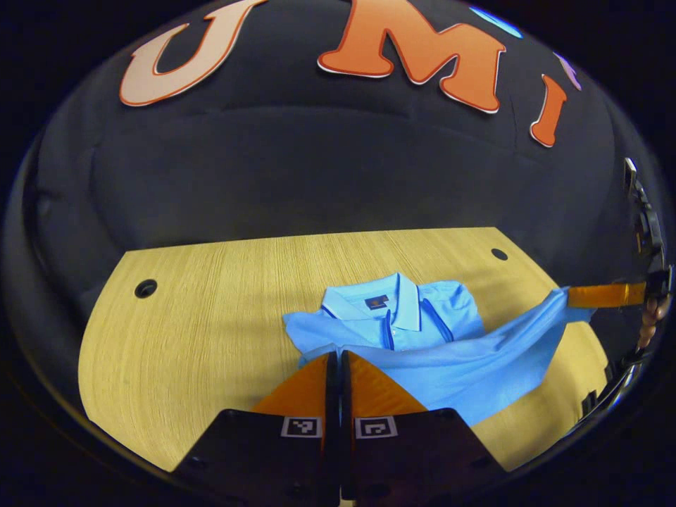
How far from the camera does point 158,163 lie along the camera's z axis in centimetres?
27.7

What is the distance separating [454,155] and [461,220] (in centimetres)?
22.8

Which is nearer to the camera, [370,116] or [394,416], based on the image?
[394,416]

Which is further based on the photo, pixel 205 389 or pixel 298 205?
pixel 298 205

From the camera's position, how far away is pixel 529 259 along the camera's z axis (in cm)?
49.6

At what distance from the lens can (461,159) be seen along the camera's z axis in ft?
1.246

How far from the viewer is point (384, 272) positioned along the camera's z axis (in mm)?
420

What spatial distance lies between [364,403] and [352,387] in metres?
0.016

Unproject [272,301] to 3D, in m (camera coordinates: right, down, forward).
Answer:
(-0.103, 0.085, 0.340)

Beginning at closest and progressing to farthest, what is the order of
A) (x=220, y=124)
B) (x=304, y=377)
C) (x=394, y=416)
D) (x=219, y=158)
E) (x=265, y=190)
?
(x=394, y=416) < (x=304, y=377) < (x=220, y=124) < (x=219, y=158) < (x=265, y=190)

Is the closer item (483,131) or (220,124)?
(220,124)

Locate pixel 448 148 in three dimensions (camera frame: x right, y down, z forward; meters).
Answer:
(0.215, -0.233, 0.358)

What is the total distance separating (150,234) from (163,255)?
0.068m

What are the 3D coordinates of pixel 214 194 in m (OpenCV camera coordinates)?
(-0.228, -0.125, 0.361)

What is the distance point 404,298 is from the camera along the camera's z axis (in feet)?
1.153

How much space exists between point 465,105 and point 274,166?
1.234 feet

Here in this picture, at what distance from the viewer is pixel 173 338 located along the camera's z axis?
0.251 m

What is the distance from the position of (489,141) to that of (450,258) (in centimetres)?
31.6

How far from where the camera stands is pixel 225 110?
24.9 centimetres

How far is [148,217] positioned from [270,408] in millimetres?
492

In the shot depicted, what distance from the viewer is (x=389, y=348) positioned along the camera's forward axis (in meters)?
0.276

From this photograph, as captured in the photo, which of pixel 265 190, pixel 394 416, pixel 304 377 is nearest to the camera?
pixel 394 416

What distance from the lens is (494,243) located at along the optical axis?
545 millimetres
